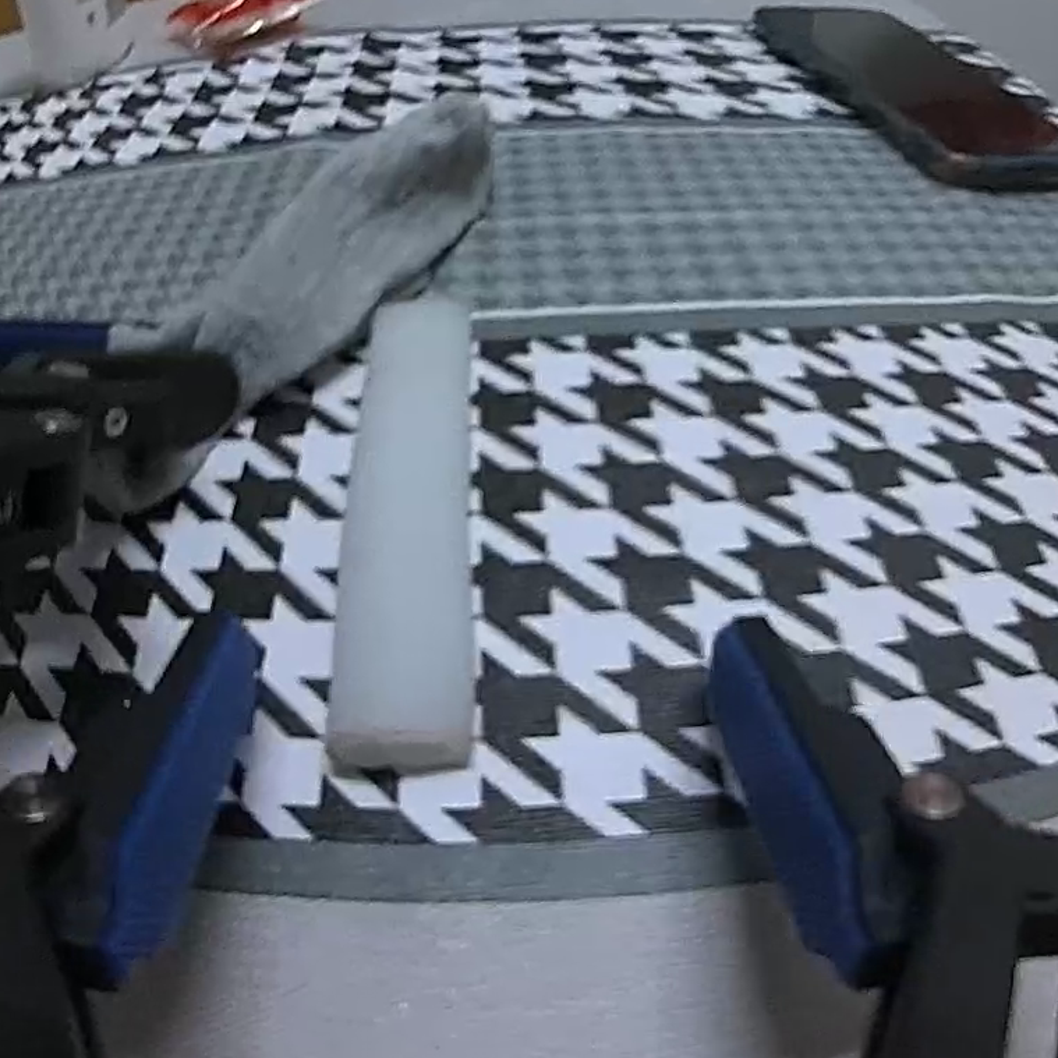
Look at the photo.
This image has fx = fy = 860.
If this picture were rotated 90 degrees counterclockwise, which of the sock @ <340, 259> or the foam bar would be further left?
the sock
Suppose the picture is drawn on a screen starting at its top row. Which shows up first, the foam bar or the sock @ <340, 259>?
the sock
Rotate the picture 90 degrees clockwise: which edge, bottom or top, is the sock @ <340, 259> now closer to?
top
